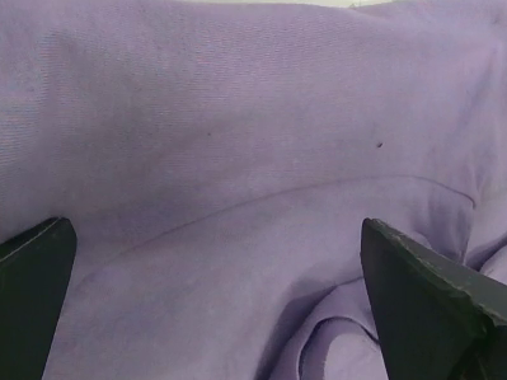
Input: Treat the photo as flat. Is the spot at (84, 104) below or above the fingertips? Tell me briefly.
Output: In the photo, the spot at (84, 104) is above the fingertips.
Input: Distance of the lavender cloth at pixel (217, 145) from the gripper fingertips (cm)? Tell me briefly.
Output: The lavender cloth at pixel (217, 145) is 3.0 centimetres away.
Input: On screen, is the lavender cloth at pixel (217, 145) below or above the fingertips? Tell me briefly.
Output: The lavender cloth at pixel (217, 145) appears above the fingertips in the image.
